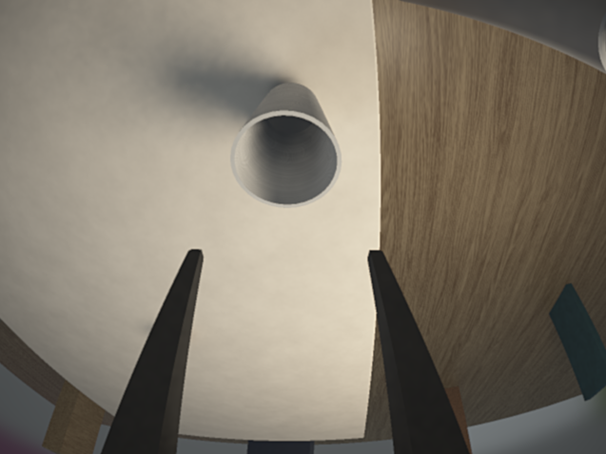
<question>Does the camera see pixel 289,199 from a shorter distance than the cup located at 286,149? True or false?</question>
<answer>True.</answer>
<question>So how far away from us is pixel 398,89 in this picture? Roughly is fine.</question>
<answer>119 cm.</answer>
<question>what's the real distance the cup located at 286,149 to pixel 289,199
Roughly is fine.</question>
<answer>7 cm.</answer>
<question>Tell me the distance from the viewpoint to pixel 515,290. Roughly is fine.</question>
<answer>194 cm.</answer>
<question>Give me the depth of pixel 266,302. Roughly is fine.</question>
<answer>50 cm.</answer>
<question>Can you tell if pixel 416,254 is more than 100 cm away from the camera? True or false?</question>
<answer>True.</answer>
